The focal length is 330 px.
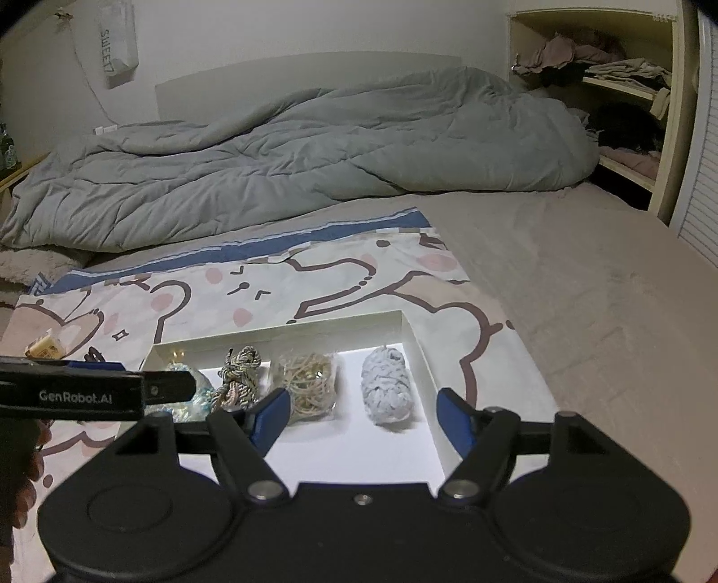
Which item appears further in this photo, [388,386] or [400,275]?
[400,275]

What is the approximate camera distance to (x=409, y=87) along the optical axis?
888 millimetres

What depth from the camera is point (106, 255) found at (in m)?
0.683

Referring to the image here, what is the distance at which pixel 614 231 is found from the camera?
616 mm

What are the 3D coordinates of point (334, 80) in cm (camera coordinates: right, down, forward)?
(-11.7, -84.3, 100.1)

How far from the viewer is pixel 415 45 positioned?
3.163 feet

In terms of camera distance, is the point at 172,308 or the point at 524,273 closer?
the point at 172,308

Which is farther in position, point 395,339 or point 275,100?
point 275,100

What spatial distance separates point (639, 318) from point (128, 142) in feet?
4.432

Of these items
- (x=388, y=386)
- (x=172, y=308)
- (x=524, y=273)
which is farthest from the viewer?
(x=524, y=273)

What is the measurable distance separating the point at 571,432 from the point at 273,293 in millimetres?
474

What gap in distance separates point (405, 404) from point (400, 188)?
2.023ft

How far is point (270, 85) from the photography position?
0.964m

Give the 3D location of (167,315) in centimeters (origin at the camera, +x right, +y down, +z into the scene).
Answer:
(-31.6, 0.7, 46.2)

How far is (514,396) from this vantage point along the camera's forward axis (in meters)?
0.316

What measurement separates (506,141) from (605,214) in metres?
0.341

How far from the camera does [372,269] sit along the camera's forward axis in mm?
522

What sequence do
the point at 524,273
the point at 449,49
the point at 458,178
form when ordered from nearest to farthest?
1. the point at 524,273
2. the point at 458,178
3. the point at 449,49

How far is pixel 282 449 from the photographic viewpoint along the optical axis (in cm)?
29.8

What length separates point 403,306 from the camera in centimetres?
44.3

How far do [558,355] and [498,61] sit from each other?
132.3 cm

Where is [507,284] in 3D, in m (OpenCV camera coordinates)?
(0.225, -0.042, 0.499)

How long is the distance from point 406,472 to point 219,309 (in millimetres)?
359
